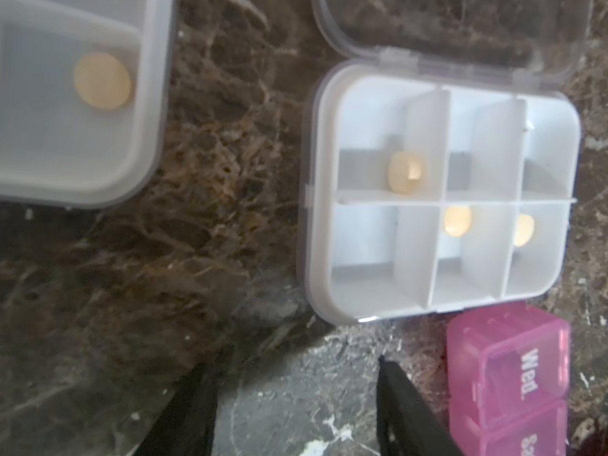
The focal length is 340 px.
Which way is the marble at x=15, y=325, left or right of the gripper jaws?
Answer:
left
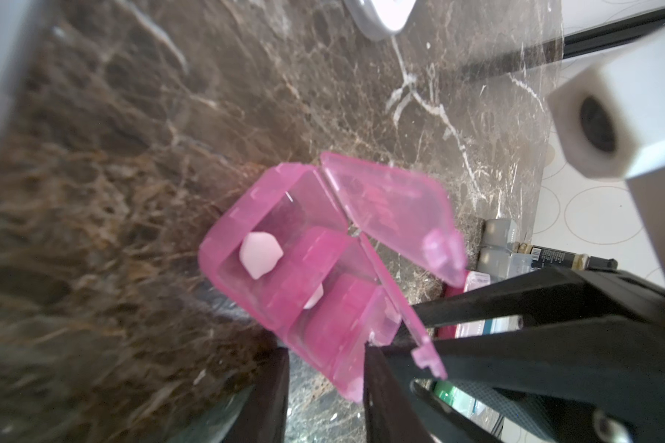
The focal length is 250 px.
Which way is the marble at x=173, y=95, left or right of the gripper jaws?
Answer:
left
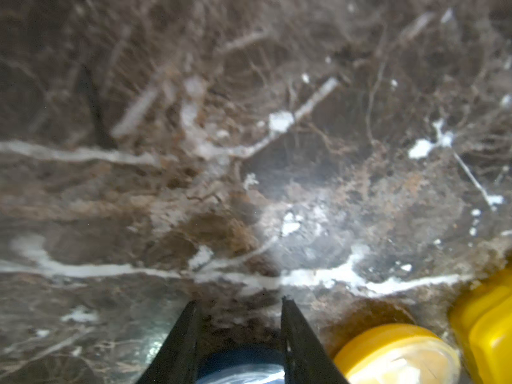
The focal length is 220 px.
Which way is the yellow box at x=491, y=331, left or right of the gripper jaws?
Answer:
right
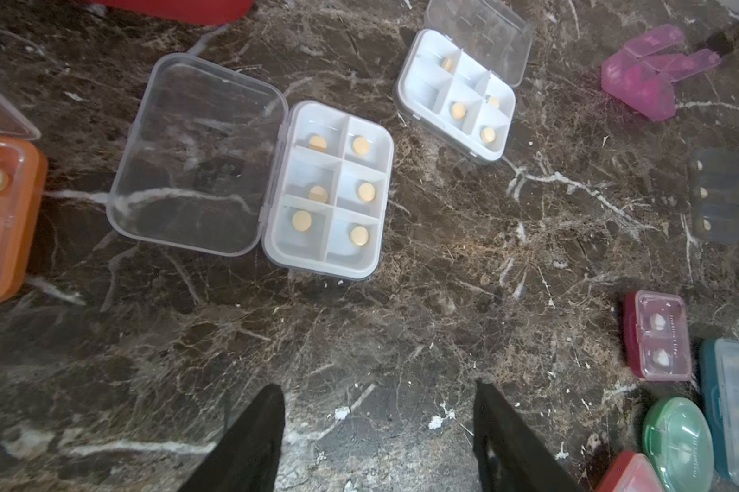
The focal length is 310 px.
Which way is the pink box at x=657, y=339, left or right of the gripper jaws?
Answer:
right
